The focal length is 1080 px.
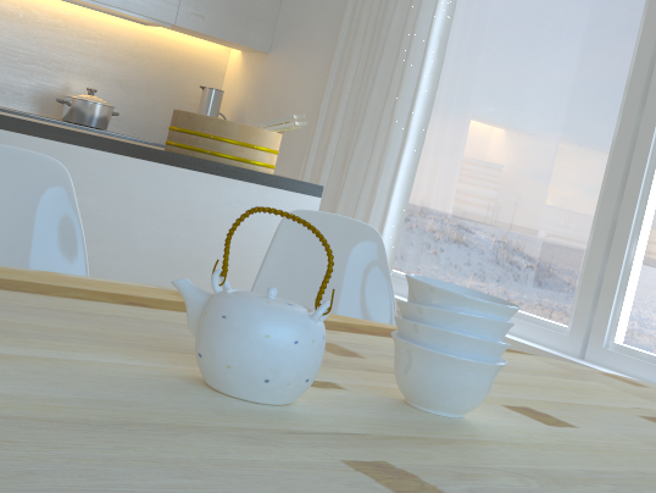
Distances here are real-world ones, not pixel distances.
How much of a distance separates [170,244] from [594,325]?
1.65m

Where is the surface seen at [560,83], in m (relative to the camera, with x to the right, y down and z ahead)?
(0.91, -0.64, 4.30)

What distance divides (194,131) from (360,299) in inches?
42.5

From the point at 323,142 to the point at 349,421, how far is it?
3974 mm

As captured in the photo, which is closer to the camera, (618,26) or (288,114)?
(618,26)

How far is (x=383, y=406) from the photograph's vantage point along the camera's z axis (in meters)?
1.35

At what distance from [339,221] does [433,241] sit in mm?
2143

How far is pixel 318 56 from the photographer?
5.37 metres

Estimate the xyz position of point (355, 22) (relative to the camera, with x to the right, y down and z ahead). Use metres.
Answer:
(0.13, -1.06, 5.09)

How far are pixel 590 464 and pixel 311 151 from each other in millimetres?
3948

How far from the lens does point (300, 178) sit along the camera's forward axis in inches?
206

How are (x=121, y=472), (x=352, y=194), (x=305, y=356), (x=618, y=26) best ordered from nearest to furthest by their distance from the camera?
(x=121, y=472), (x=305, y=356), (x=618, y=26), (x=352, y=194)

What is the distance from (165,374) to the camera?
123 centimetres

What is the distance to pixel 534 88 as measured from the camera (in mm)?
4399

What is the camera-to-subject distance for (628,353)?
12.8 feet

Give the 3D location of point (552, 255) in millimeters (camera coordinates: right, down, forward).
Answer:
(861, 32, 4222)

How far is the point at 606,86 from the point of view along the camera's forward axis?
4130mm

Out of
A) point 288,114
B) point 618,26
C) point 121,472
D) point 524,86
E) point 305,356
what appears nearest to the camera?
point 121,472

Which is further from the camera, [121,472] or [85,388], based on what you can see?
[85,388]

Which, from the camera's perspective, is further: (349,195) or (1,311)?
(349,195)

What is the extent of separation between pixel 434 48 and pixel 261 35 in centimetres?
130

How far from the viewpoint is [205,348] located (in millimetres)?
1191

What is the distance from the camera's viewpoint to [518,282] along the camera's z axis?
433 centimetres
